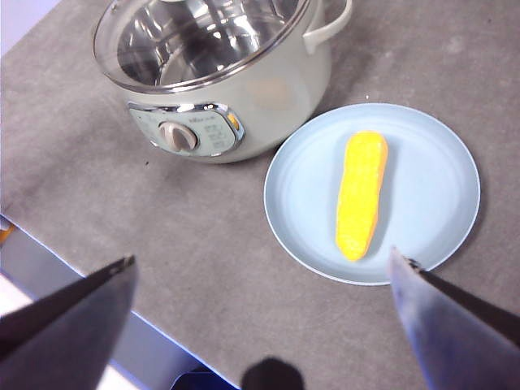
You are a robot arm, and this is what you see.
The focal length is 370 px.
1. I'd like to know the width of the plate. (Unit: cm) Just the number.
19.7
